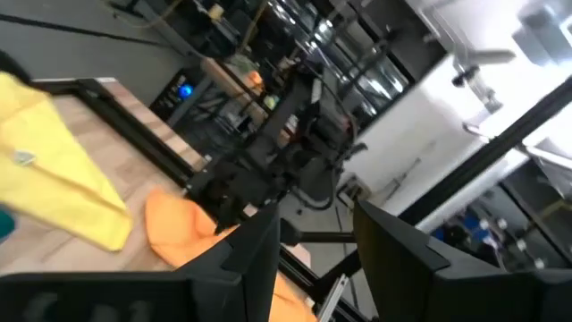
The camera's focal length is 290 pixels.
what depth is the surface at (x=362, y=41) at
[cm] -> It's 459.0 centimetres away.
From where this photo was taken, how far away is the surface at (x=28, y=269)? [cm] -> The depth is 32.9 centimetres.
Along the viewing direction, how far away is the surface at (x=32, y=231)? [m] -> Somewhere near 0.361 metres.
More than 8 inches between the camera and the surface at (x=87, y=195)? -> yes
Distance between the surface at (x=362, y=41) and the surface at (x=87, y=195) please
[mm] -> Best guess: 4833 millimetres.
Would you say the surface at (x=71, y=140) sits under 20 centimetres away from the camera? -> no
